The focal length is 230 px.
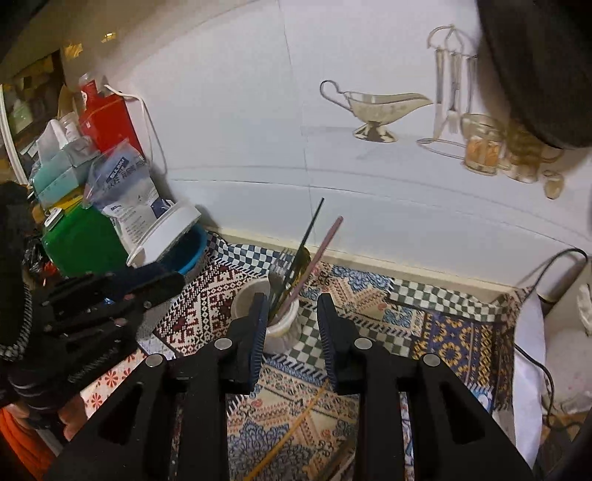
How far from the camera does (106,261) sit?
38.3 centimetres

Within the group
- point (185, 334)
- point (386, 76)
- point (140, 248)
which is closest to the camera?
point (386, 76)

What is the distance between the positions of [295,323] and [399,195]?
0.740 ft

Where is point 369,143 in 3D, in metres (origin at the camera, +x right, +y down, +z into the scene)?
(0.100, -0.127, 0.255)

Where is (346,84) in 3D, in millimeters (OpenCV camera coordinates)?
(66, -187, 212)

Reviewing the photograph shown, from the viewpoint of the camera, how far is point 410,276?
0.354 metres

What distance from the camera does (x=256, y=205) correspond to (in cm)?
42.0

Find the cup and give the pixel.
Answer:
(276,326)

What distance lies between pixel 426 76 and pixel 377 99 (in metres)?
0.068

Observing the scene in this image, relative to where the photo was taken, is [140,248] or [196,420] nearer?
[196,420]

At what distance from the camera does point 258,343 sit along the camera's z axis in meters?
0.080

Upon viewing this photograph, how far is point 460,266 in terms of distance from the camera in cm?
30.5

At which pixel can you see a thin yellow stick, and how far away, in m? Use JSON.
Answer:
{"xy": [290, 432], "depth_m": 0.232}

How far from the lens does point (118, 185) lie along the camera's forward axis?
334 millimetres

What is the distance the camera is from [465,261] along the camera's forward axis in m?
0.294

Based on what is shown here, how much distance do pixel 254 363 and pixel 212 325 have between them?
0.352 metres

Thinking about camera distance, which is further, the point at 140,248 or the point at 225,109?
the point at 140,248

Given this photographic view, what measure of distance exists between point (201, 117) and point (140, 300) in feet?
1.084

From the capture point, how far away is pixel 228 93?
0.275 meters
